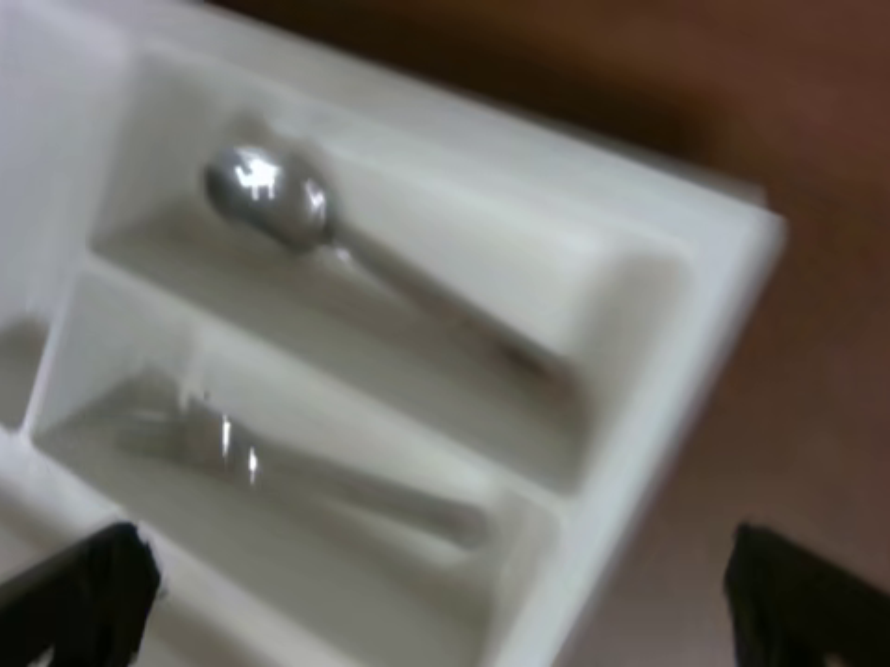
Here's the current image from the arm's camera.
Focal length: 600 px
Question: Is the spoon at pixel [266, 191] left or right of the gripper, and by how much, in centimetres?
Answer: 8 centimetres to the left, approximately.

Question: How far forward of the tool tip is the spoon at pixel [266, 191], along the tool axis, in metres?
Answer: The spoon at pixel [266, 191] is 0.22 metres ahead.

